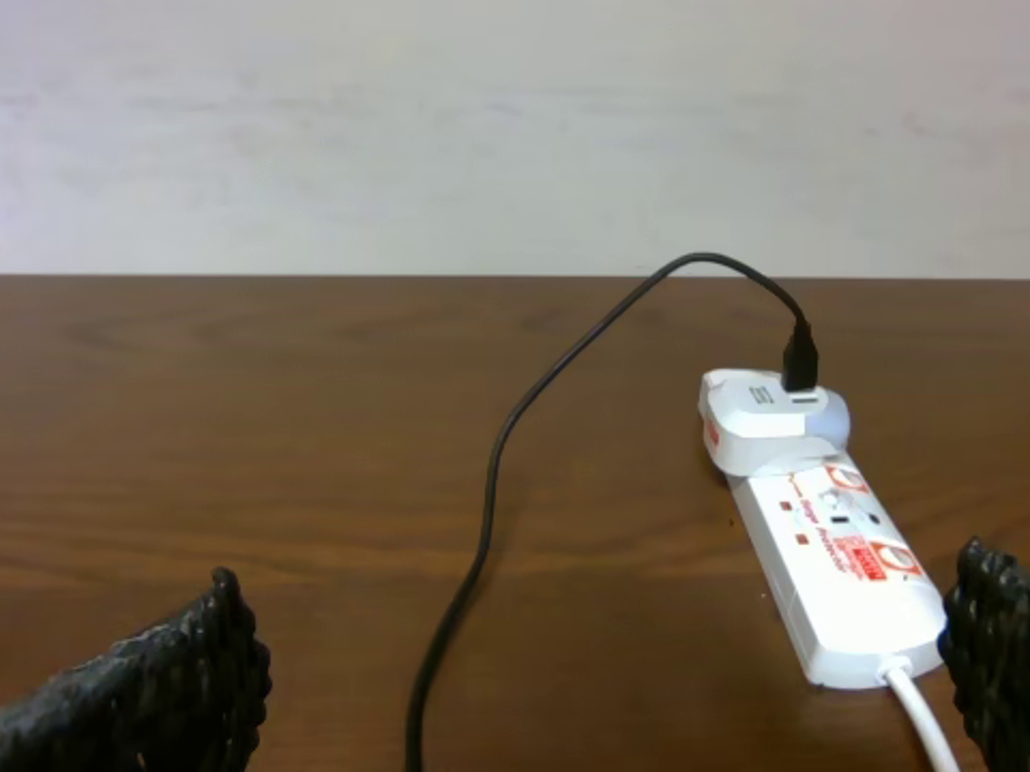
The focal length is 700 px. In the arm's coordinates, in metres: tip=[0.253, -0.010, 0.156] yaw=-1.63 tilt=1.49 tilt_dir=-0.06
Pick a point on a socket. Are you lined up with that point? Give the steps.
Socket: at (829, 562)
Going straight down, the gripper lands: below the image
Gap right in the image ~ 0.108 m
Gap up in the image ~ 0.156 m
Image right, in the arm's axes = (cos(yaw), sin(yaw)) = (cos(-1.63), sin(-1.63)) = (-0.059, -0.998)
Image up, in the arm's axes = (-sin(yaw), cos(yaw)) = (0.998, -0.059)
Move = gap right * image right + gap up * image up = 0.108 * (-0.059, -0.998) + 0.156 * (0.998, -0.059) = (0.149, -0.117) m
Target = tip + move = (0.253, -0.010) + (0.149, -0.117) = (0.402, -0.127) m
Distance to move = sqrt(0.149**2 + (-0.117)**2) = 0.189 m
Lined up (within 0.02 m)? 0.189 >= 0.02, so no
